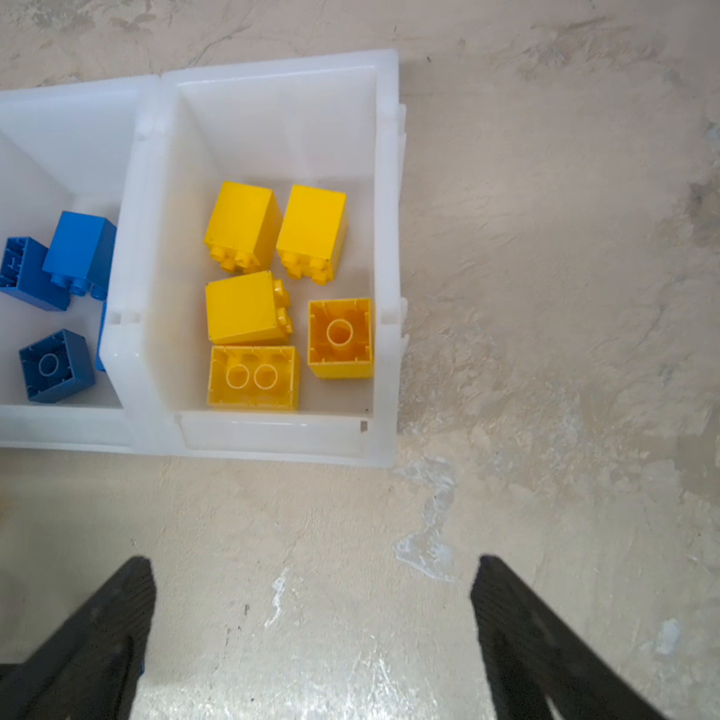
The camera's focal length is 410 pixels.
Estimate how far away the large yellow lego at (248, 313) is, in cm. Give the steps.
Physical size ≈ 3.5 cm
Edge pixels: (245, 275), (251, 342)
Apparent size = √((251 - 245)² + (342 - 275)²) = 67 px
Depth = focal length × physical size / apparent size = 410 × 3.5 / 67 = 21.4 cm
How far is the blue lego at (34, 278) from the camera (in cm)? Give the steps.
Physical size ≈ 3.3 cm
Edge pixels: (25, 301), (47, 250)
Apparent size = √((47 - 25)² + (301 - 250)²) = 56 px
Depth = focal length × physical size / apparent size = 410 × 3.3 / 56 = 24.2 cm
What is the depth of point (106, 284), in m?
0.261
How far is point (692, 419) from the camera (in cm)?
20.8
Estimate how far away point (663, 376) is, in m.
0.215
